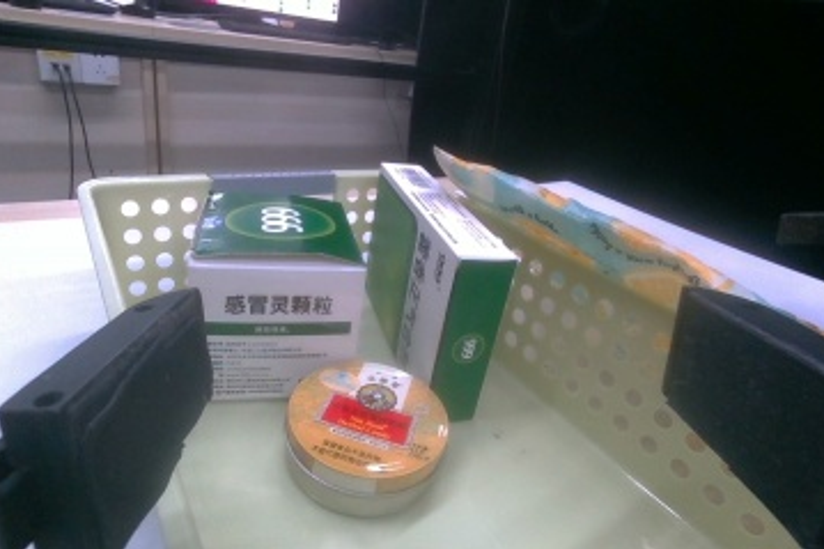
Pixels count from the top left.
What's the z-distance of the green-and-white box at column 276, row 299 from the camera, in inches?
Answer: 8.7 in, roughly.
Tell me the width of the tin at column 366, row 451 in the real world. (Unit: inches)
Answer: 2.6 in, roughly.
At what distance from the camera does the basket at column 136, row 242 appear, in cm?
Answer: Roughly 26.9 cm.
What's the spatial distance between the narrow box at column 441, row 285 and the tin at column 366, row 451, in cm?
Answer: Around 7.7 cm.
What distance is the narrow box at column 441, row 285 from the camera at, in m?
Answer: Close to 0.223 m.
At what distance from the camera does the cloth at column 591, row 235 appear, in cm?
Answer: Somewhere near 21.5 cm.
